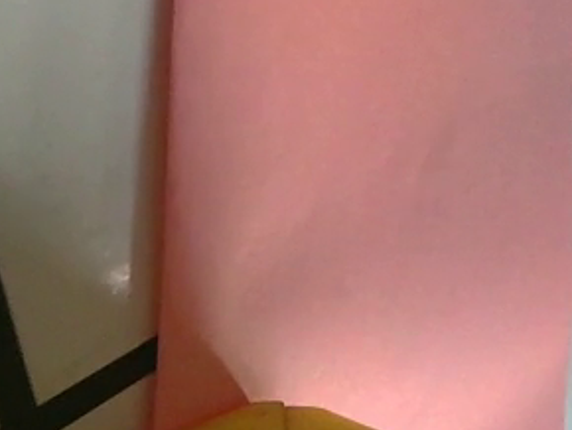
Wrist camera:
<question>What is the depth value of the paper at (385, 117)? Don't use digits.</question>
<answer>eleven centimetres</answer>
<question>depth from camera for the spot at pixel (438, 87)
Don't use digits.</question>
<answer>eleven centimetres</answer>
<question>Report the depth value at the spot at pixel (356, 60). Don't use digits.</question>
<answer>ten centimetres</answer>
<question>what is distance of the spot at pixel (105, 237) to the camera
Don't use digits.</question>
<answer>eight centimetres</answer>
